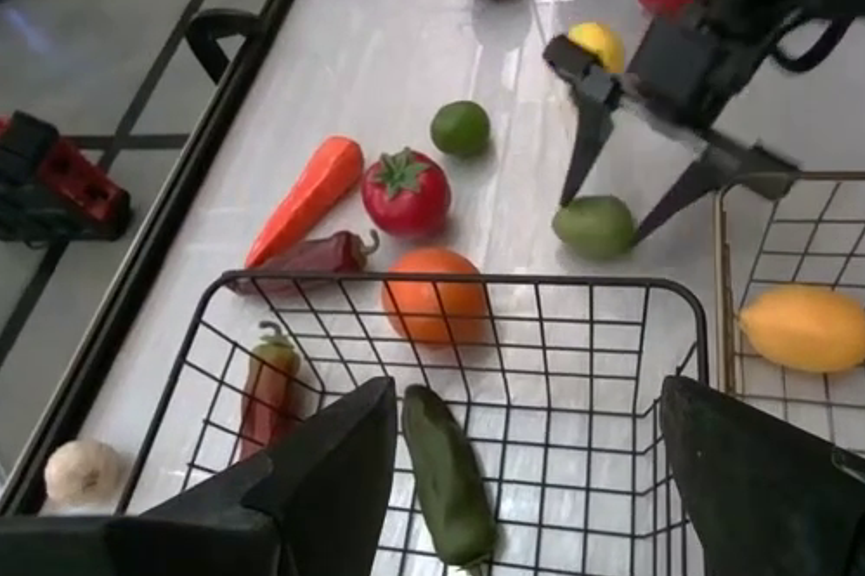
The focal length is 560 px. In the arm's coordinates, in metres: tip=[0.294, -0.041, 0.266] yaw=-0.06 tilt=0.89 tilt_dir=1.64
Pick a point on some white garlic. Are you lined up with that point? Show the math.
White garlic: at (84, 464)
Going straight down, the gripper lands at: (566, 560)
Error right in the picture ≈ -0.330 m
Error up in the picture ≈ 0.064 m
Picture right, in the arm's axes = (cos(yaw), sin(yaw)) = (cos(-0.06), sin(-0.06)) = (0.998, -0.060)
Picture up, in the arm's axes = (-sin(yaw), cos(yaw)) = (0.060, 0.998)
Move = error right × picture right + error up × picture up = -0.330 × (0.998, -0.060) + 0.064 × (0.060, 0.998) = (-0.326, 0.084) m
Target = tip + move = (0.294, -0.041) + (-0.326, 0.084) = (-0.032, 0.043) m
Length of the move = √((-0.326)² + 0.084²) = 0.337 m
Lined up (within 0.02 m)? 0.337 ≥ 0.02, so no
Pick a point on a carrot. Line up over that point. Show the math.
Carrot: at (335, 169)
Going straight down, the gripper lands at: (566, 560)
Error right in the picture ≈ -0.174 m
Error up in the picture ≈ 0.314 m
Picture right, in the arm's axes = (cos(yaw), sin(yaw)) = (cos(-0.06), sin(-0.06)) = (0.998, -0.060)
Picture up, in the arm's axes = (-sin(yaw), cos(yaw)) = (0.060, 0.998)
Move = error right × picture right + error up × picture up = -0.174 × (0.998, -0.060) + 0.314 × (0.060, 0.998) = (-0.155, 0.324) m
Target = tip + move = (0.294, -0.041) + (-0.155, 0.324) = (0.139, 0.283) m
Length of the move = √((-0.155)² + 0.324²) = 0.359 m
Lined up already (within 0.02 m)? 0.359 ≥ 0.02, so no
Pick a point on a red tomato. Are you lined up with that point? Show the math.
Red tomato: at (408, 196)
Going straight down, the gripper lands at: (566, 560)
Error right in the picture ≈ -0.097 m
Error up in the picture ≈ 0.249 m
Picture right, in the arm's axes = (cos(yaw), sin(yaw)) = (cos(-0.06), sin(-0.06)) = (0.998, -0.060)
Picture up, in the arm's axes = (-sin(yaw), cos(yaw)) = (0.060, 0.998)
Move = error right × picture right + error up × picture up = -0.097 × (0.998, -0.060) + 0.249 × (0.060, 0.998) = (-0.082, 0.254) m
Target = tip + move = (0.294, -0.041) + (-0.082, 0.254) = (0.212, 0.213) m
Length of the move = √((-0.082)² + 0.254²) = 0.267 m
Lined up (within 0.02 m)? 0.267 ≥ 0.02, so no
